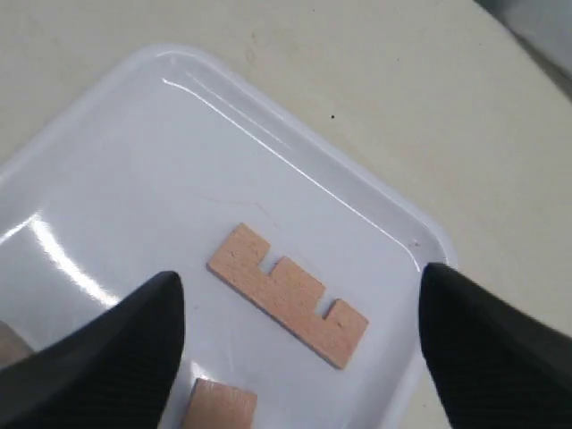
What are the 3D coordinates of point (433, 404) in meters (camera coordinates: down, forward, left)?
(0.100, 0.215, -0.072)

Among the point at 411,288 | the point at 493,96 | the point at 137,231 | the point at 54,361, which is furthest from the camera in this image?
the point at 493,96

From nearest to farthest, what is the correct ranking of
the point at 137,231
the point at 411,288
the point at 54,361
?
the point at 54,361
the point at 137,231
the point at 411,288

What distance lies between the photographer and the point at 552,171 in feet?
0.982

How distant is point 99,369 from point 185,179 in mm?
148

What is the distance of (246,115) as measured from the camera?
235mm

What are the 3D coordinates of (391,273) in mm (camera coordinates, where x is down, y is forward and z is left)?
(40, 229, -55)

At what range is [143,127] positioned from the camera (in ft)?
0.717

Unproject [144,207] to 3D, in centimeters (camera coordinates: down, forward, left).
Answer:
(0.5, 20.5, 6.5)

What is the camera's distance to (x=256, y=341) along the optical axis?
0.198 metres

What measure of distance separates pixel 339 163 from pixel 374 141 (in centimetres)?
3.9

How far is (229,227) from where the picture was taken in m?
0.212

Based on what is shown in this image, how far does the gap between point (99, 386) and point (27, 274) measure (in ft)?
0.430

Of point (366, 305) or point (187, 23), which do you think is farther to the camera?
point (187, 23)

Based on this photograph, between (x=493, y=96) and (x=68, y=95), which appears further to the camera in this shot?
(x=493, y=96)

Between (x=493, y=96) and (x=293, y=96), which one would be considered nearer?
(x=293, y=96)

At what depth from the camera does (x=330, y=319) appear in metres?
0.208

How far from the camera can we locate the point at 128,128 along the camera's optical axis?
0.709 ft

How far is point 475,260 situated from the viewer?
0.253 m

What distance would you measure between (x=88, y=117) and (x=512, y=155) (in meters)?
0.257

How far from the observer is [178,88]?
231mm

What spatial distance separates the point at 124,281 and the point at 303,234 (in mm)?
86

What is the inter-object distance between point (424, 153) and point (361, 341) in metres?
0.123
